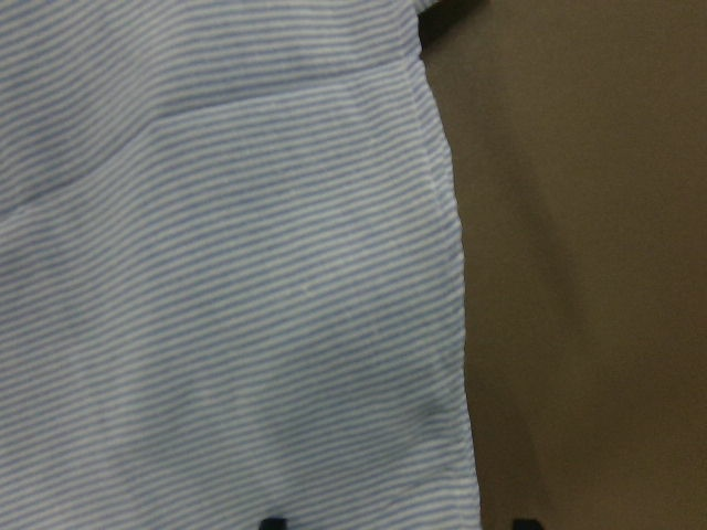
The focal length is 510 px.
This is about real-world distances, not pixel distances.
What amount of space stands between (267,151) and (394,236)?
42mm

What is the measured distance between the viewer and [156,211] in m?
0.137

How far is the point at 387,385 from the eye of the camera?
142mm

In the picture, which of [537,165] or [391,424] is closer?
[391,424]

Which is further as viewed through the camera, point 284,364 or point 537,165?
point 537,165

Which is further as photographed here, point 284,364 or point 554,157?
point 554,157

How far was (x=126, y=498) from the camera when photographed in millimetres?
143

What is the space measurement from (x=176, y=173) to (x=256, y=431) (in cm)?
7.3

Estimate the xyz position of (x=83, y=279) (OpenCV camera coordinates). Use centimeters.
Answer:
(-7.7, 0.5, 14.6)

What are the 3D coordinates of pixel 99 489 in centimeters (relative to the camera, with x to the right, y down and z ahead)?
(-7.2, 6.4, 14.3)

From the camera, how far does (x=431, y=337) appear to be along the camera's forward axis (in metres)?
0.142

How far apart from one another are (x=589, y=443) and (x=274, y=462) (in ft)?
0.319

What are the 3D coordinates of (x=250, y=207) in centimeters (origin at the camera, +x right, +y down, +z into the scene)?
(-2.9, -1.5, 14.0)

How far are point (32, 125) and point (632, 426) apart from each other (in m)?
0.200

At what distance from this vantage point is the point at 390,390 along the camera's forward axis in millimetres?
142

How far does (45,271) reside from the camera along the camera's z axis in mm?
148

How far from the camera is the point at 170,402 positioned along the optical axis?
0.138 meters

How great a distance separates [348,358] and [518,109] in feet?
0.320

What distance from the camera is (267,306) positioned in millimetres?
138

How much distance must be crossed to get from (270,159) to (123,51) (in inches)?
1.97

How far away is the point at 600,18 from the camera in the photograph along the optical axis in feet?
0.553
